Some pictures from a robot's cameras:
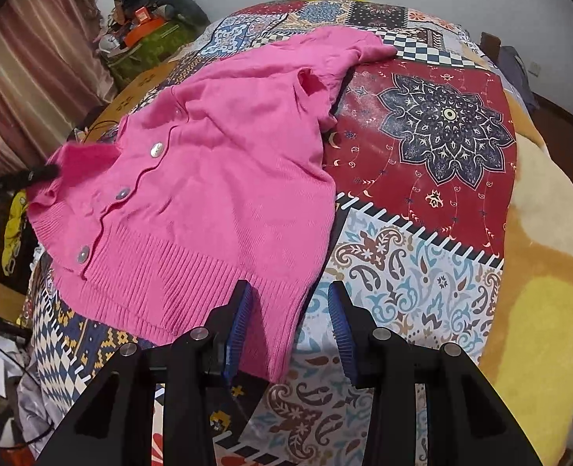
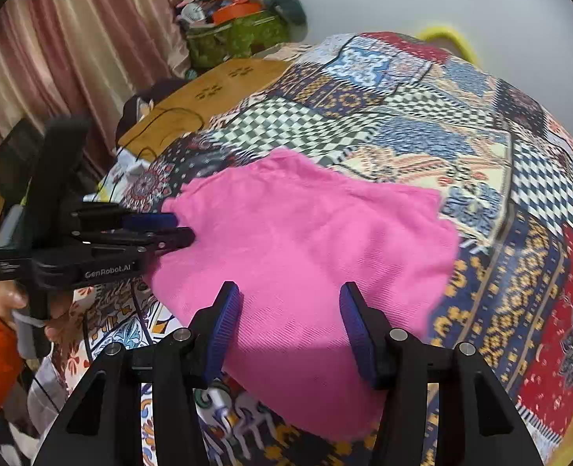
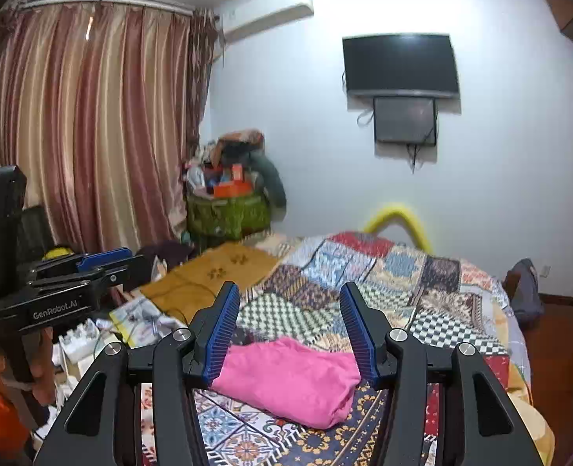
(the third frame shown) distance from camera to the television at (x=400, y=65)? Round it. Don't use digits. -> one hundred nine centimetres
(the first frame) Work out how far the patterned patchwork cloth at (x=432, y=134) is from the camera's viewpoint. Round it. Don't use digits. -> fifteen centimetres
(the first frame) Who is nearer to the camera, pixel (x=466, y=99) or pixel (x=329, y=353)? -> pixel (x=329, y=353)
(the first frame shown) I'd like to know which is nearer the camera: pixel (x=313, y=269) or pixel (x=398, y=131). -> pixel (x=313, y=269)
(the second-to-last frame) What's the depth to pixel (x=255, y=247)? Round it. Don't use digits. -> sixteen centimetres
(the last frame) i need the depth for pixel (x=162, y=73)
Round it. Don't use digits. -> one hundred fifty-one centimetres
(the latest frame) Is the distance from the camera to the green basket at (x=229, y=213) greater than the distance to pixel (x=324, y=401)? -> yes
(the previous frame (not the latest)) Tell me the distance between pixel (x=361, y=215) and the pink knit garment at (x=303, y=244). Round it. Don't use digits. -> four centimetres
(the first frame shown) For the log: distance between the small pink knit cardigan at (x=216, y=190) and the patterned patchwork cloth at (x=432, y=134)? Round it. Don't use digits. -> seventeen centimetres
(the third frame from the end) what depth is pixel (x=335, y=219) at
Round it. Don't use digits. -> fifteen centimetres
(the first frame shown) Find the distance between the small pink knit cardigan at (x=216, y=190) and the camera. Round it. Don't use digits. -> sixteen centimetres
